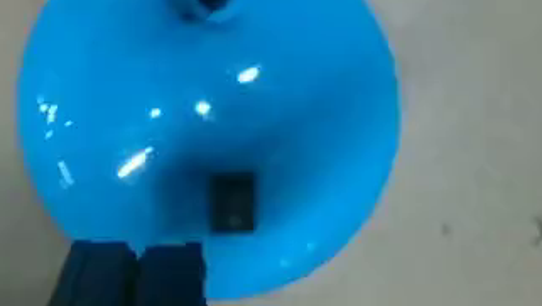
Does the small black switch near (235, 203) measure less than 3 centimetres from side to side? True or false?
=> true
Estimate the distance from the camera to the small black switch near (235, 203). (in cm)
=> I'd say 20.4 centimetres.
